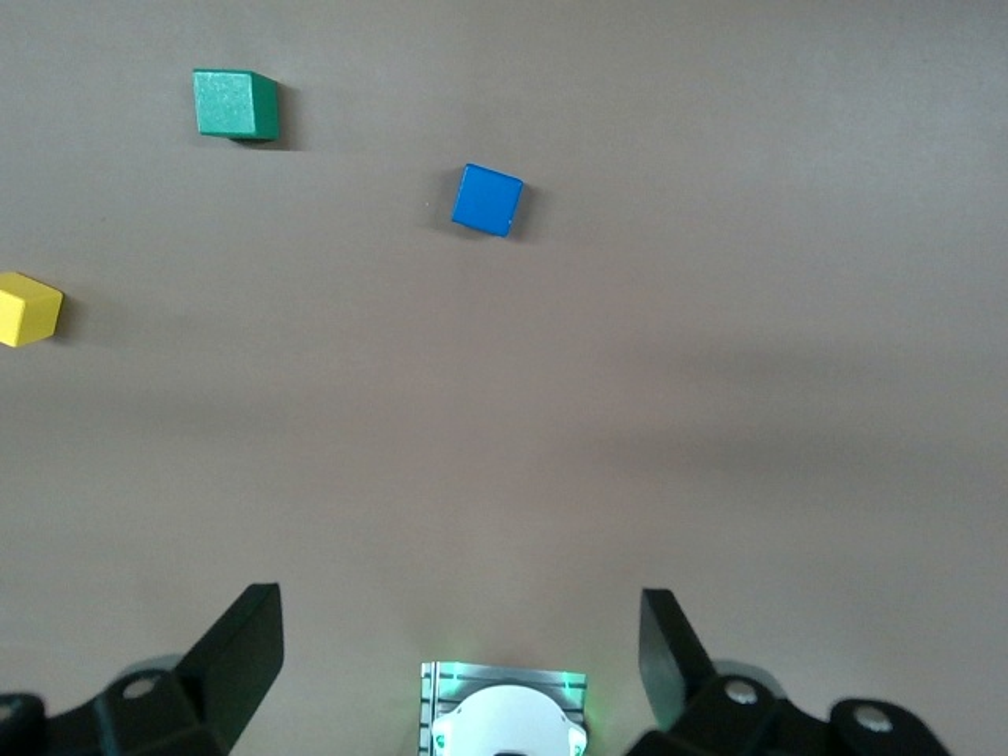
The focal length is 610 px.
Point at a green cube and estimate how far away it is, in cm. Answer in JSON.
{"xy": [237, 101], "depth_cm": 49.0}
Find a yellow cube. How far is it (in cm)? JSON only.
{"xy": [29, 303], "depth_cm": 54.9}
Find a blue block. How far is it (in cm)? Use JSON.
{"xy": [489, 192], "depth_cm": 50.7}
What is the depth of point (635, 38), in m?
0.51
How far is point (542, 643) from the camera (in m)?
0.70
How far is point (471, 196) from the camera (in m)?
0.51
